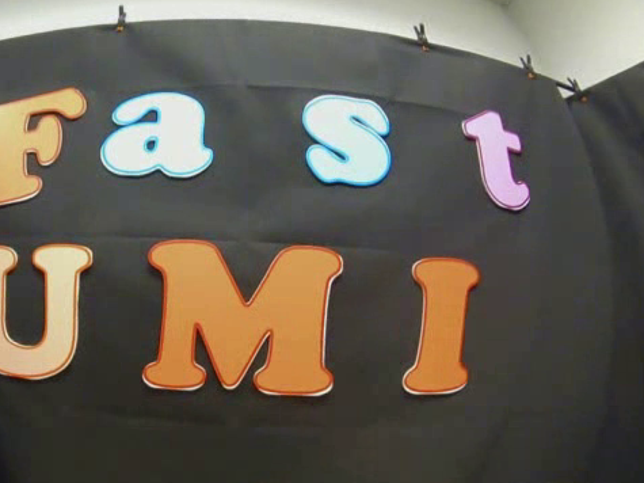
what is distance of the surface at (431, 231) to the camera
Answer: 904 millimeters
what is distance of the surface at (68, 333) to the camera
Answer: 691 millimeters
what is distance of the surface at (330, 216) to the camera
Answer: 850 millimeters
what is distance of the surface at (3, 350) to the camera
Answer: 660 millimeters
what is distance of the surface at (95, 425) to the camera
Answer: 676 millimeters
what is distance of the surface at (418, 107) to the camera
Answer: 965 millimeters
